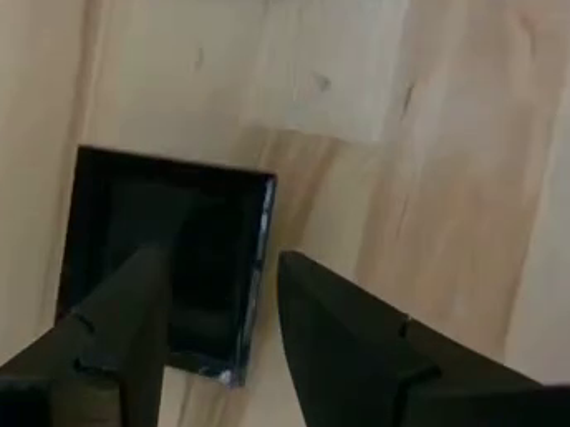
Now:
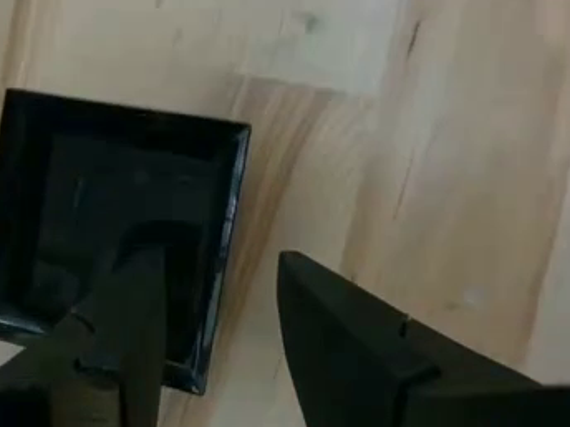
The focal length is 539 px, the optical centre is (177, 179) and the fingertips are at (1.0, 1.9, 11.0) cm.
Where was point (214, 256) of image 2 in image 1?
[250, 277]
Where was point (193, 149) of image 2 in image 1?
[228, 194]
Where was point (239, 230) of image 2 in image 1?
[269, 256]
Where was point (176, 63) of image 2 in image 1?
[213, 119]
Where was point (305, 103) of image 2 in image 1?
[320, 150]
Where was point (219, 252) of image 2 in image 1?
[253, 273]
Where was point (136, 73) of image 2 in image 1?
[181, 128]
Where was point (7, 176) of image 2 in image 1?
[79, 217]
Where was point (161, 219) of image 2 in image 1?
[205, 250]
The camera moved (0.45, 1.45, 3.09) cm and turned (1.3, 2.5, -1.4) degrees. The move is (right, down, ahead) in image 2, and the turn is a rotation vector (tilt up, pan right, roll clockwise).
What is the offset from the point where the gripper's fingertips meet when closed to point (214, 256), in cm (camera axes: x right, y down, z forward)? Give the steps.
Same point in image 1: (250, 277)
Lens distortion: small
Corrected for the turn = (250, 277) rotated by (-1.3, -2.5, 1.4) degrees = (224, 291)
Shift in y = 291 - 256 = 35 px
Pixels from centre = 291 - 179 = 112 px
Depth = (focal length * move down - pixels from centre * move ahead) / shift = (539 * 1.45 - 112 * 3.09) / 35 = (781.55 - 346.08) / 35 = 435.47 / 35 = 12.4 cm
Right of the camera = (x - centre x) * depth / focal length = (214 - 177) * 12.4 / 539 = 0.9 cm
Down from the camera = (y - centre y) * depth / focal length = (256 - 179) * 12.4 / 539 = 1.8 cm
Offset = (right, down, depth) - fingertips = (0.9, 1.8, 12.4) - (1.0, 1.9, 11.0) = (-0.1, -0.1, 1.4) cm
Between the fingers? maybe
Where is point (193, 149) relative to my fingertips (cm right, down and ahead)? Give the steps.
Same point in image 1: (228, 194)
Lens distortion: small
Corrected for the turn = (228, 194) rotated by (-1.3, -2.5, 1.4) degrees = (204, 207)
Shift in y = 207 - 149 = 58 px
Pixels from centre = 207 - 179 = 28 px
Depth = (focal length * move down - pixels from centre * move ahead) / shift = (539 * 1.45 - 28 * 3.09) / 58 = (781.55 - 86.52) / 58 = 695.03 / 58 = 12.0 cm
Right of the camera = (x - centre x) * depth / focal length = (193 - 177) * 12.0 / 539 = 0.4 cm
Down from the camera = (y - centre y) * depth / focal length = (149 - 179) * 12.0 / 539 = -0.7 cm
Offset = (right, down, depth) - fingertips = (0.4, -0.7, 12.0) - (1.0, 1.9, 11.0) = (-0.6, -2.6, 1.0) cm
Between the fingers? no
